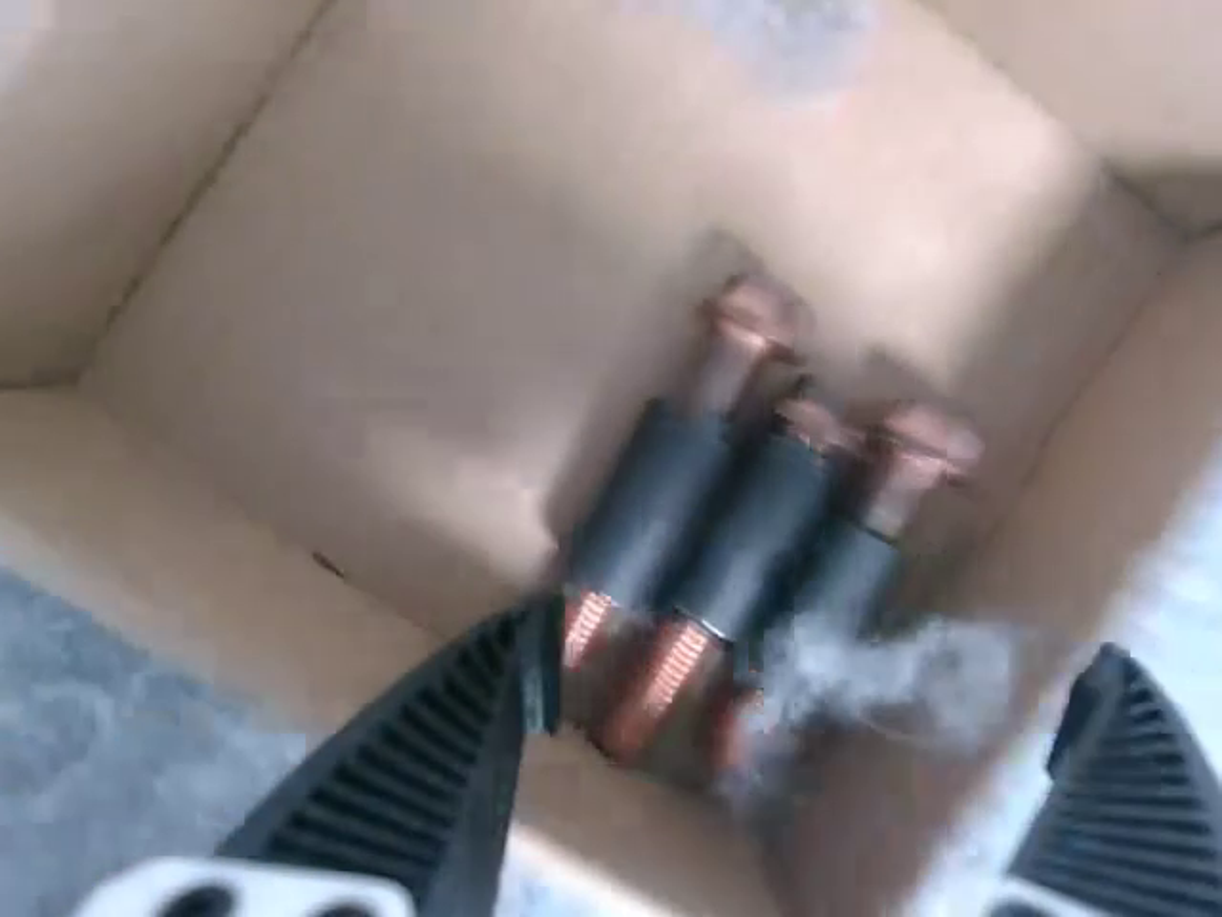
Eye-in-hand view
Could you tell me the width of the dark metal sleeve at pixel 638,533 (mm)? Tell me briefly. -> The width across the dark metal sleeve at pixel 638,533 works out to 19 millimetres.
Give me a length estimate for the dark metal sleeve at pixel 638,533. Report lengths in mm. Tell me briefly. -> Physically, the dark metal sleeve at pixel 638,533 is about 36 millimetres in length.
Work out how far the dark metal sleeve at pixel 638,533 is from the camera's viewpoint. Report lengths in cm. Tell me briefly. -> The depth of the dark metal sleeve at pixel 638,533 is 15.6 centimetres.
